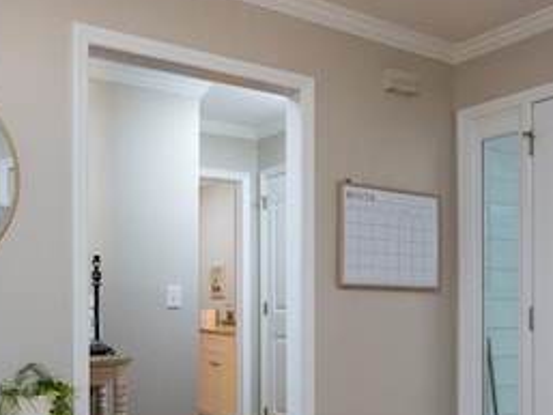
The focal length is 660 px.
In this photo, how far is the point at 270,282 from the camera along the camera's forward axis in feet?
17.2

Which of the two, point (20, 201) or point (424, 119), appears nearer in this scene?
point (20, 201)

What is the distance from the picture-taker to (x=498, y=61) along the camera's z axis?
3415mm

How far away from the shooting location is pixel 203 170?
208 inches

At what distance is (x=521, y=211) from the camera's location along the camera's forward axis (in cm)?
321

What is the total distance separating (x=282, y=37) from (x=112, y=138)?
1385 mm

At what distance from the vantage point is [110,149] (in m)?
3.92

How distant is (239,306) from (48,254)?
3.17 metres

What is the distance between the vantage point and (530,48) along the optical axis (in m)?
3.26

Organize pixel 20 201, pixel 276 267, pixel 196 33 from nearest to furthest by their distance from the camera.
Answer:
1. pixel 20 201
2. pixel 196 33
3. pixel 276 267

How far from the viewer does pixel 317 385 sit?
292 cm

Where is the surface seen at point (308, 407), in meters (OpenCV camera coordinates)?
(0.14, 0.90, 2.88)

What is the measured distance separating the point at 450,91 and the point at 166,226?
5.96 feet

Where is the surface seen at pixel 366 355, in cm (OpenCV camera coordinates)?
(43, 72, 311)

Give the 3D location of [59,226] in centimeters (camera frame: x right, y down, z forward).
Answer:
(-77, 8, 234)

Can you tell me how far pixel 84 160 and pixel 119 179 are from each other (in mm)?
1513

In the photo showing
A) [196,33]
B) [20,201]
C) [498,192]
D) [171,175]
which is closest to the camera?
[20,201]

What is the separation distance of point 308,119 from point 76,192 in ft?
3.75

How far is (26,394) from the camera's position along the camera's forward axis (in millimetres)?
2060

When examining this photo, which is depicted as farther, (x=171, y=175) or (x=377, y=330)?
(x=171, y=175)

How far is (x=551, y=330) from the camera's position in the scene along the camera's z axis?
3.02 m

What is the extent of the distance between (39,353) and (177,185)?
1.98 meters

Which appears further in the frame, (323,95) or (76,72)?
(323,95)
